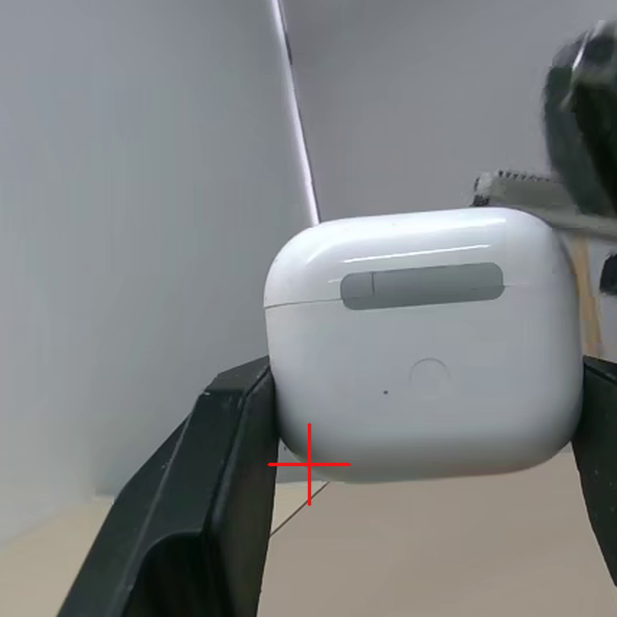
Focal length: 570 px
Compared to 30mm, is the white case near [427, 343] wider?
yes
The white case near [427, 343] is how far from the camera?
Measured from the camera, the white case near [427, 343] is 86mm away.
